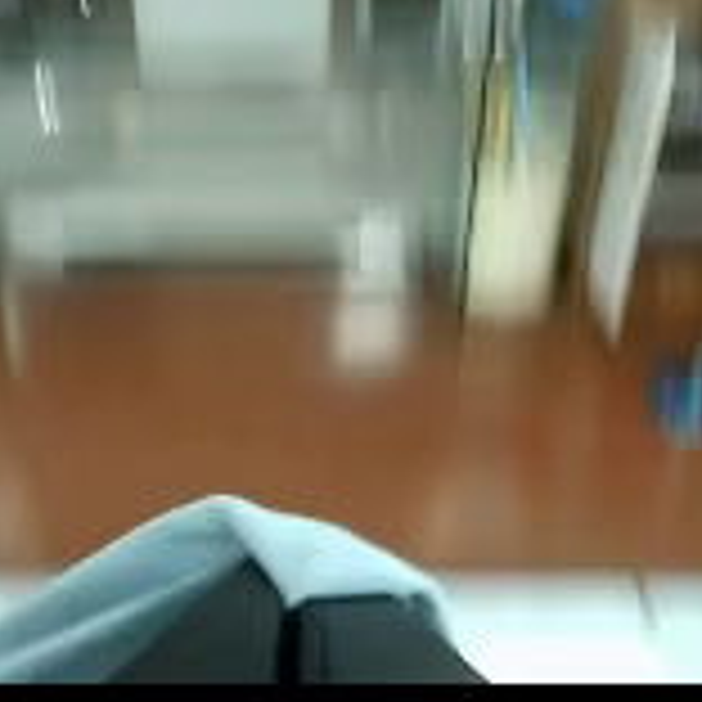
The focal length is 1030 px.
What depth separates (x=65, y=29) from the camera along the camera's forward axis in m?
1.406

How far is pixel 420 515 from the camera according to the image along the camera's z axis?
1.045 m

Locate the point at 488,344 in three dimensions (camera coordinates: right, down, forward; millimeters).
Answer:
(174, -8, 1327)

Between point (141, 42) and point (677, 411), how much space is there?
2.812 ft

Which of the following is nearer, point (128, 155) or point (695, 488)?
point (695, 488)

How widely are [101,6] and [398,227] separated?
52.9cm

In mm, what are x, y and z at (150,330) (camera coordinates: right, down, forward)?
(-263, -27, 1342)

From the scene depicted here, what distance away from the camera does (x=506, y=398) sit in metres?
1.229

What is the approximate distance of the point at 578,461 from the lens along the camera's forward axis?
3.710ft

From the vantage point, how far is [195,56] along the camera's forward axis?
4.719 feet

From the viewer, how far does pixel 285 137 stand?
1.494m

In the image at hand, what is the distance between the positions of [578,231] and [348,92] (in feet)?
1.249

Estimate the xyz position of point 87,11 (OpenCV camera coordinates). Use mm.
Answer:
(-359, -464, 1396)

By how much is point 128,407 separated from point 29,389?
13.0 cm

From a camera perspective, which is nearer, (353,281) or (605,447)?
(605,447)

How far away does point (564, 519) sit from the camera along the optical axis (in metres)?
1.049

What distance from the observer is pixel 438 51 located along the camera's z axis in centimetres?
142.5

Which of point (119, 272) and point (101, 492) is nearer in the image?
point (101, 492)

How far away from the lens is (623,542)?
102.5cm

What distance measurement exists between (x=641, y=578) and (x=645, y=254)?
26.28 inches

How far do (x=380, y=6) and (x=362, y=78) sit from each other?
100mm
